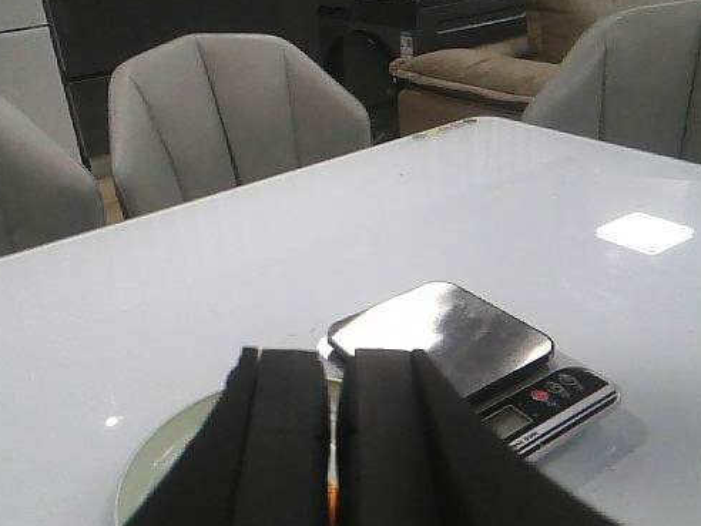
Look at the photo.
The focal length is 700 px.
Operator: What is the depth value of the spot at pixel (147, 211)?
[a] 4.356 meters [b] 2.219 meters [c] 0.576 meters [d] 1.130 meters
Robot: d
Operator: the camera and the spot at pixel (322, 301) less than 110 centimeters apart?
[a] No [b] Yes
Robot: b
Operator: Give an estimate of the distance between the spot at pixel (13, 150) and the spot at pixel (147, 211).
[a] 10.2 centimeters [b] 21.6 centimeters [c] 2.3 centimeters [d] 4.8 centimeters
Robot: b
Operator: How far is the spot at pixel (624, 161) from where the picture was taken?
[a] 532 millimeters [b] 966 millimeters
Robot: b
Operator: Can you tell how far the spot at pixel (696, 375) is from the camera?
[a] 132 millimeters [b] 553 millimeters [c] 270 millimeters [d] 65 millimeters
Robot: b
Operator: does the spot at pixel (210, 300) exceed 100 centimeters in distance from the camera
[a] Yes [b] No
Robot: b
